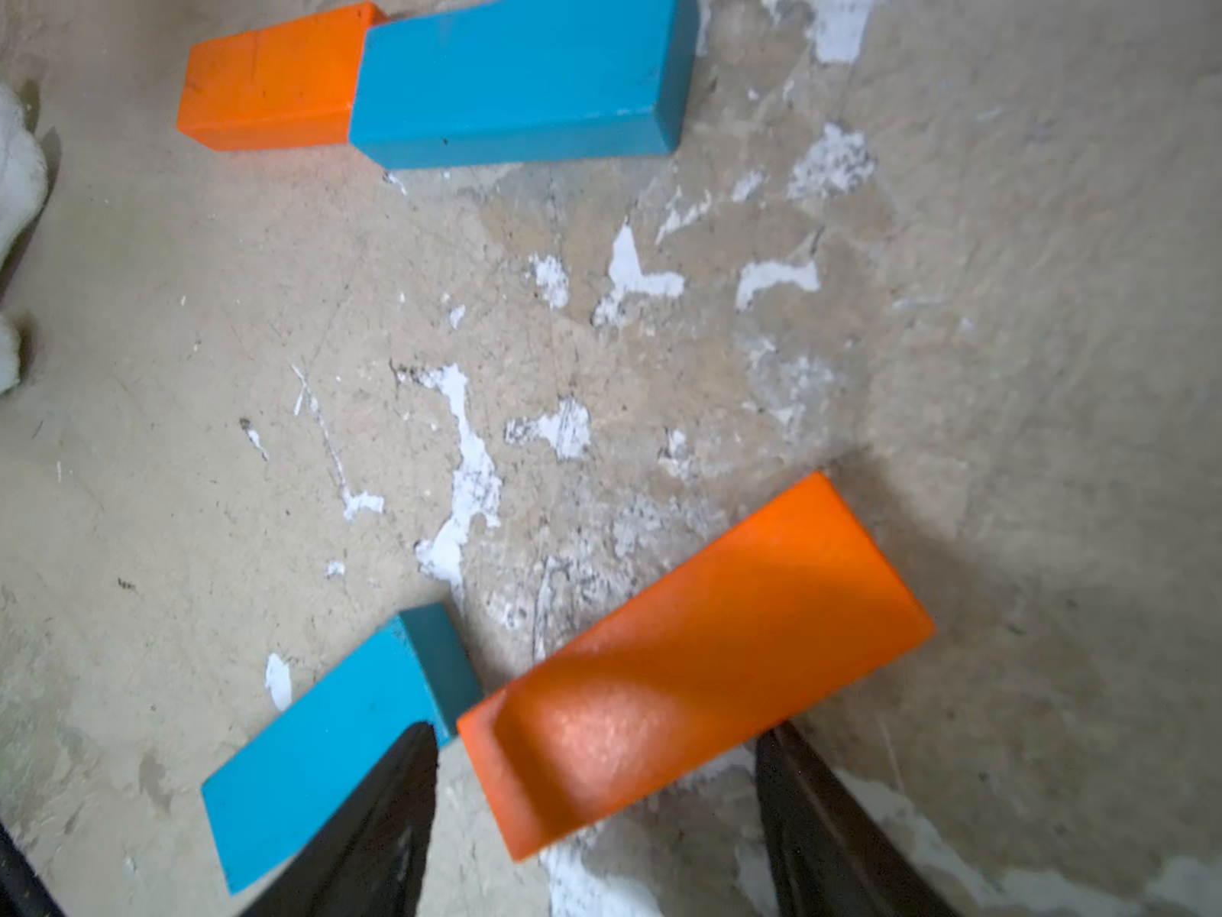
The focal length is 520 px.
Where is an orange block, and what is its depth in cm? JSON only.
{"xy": [790, 609], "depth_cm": 8.4}
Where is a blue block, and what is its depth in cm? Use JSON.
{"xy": [408, 679], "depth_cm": 11.6}
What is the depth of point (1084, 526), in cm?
8.2
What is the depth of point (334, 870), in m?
0.062
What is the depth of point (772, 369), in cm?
10.3
